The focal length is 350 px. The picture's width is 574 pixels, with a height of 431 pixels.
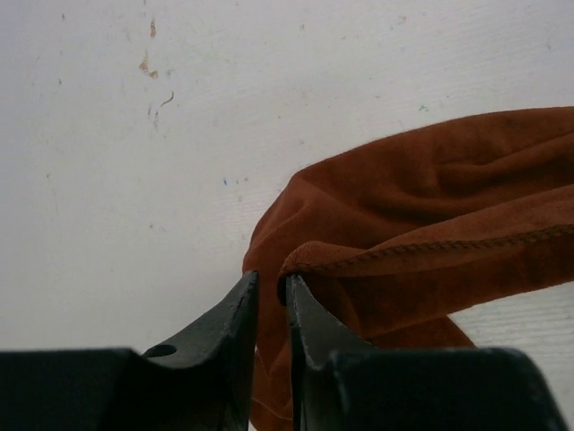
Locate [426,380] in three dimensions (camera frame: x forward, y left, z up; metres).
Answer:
(0.032, -0.012, -0.015)

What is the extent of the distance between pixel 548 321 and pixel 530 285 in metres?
0.030

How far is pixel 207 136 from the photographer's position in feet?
0.946

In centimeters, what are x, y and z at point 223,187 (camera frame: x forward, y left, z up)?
(28.3, 5.6, 2.5)

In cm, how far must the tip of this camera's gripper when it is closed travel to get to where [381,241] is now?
10.5

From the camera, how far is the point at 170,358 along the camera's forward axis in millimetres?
65

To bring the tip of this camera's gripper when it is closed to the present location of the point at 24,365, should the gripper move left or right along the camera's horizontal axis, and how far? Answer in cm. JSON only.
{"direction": "left", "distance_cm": 1.7}

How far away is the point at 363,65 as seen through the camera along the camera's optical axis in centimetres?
25.8

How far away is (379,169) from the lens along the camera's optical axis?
24.2cm

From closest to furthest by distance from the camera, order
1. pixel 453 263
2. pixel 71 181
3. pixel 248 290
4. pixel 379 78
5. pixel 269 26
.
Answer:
1. pixel 248 290
2. pixel 453 263
3. pixel 379 78
4. pixel 269 26
5. pixel 71 181

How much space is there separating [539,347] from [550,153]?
125mm

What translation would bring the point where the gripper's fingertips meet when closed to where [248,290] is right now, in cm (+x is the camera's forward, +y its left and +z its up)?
(-3.2, 0.6, 0.0)

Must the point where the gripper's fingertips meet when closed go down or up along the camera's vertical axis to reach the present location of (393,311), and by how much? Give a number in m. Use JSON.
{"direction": "down", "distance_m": 0.036}

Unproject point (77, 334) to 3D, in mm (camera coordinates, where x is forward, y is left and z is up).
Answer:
(315, 196, -106)

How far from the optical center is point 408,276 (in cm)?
22.4

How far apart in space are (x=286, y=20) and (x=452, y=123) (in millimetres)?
151

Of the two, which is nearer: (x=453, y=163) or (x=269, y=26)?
(x=453, y=163)

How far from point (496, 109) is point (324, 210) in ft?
0.446

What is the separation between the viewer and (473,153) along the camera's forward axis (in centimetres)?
22.9

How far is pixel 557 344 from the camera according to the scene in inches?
8.75

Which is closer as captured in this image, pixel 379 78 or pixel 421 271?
pixel 421 271

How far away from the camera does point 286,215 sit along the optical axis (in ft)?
0.775

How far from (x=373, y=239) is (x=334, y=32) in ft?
0.524

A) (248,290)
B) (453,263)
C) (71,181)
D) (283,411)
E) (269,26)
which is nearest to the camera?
(248,290)

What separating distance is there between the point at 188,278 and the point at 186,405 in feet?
0.818

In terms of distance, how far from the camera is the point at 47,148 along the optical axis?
1.086ft

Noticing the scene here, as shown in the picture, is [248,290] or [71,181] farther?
[71,181]
